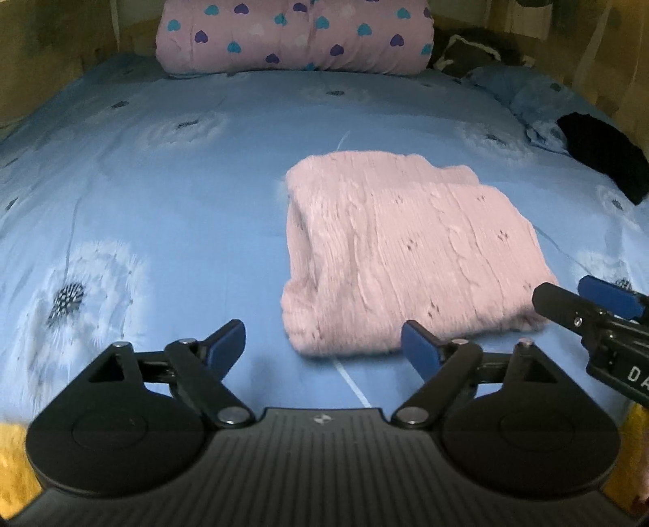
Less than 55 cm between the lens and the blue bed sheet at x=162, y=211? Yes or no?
yes
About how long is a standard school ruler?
A standard school ruler is about 30 centimetres, or 12 inches, long.
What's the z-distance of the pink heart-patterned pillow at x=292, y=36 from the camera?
69.7 cm
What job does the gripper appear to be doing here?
Folding clothes on a bed
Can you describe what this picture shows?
A folded pink knitted item lies on a bed covered with a light blue sheet printed with dandelion-like flowers. A pink roll or pillow with blue and purple hearts is at the far end, and some dark and blue fabric is bunched up on the right. The black jaws of a gripper fill the bottom of the view.
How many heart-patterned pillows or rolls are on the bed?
There is one heart-patterned pillow or roll.
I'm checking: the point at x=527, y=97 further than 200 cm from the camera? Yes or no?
no
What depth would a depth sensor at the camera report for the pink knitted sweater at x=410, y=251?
20.2 cm
